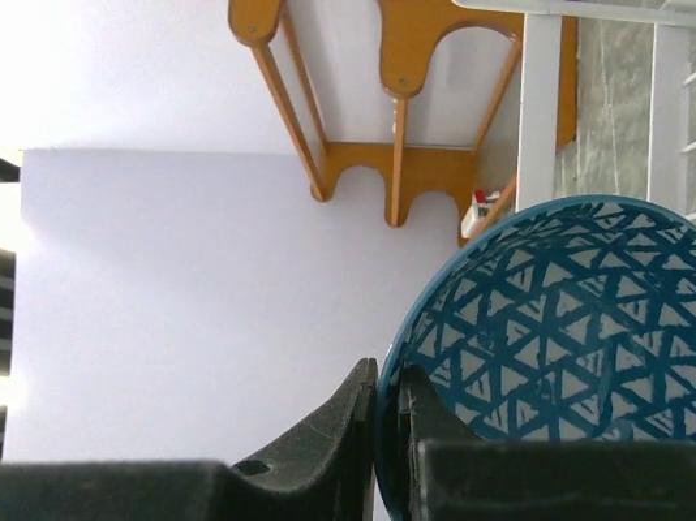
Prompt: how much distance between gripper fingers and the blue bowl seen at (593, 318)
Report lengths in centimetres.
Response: 7.0 cm

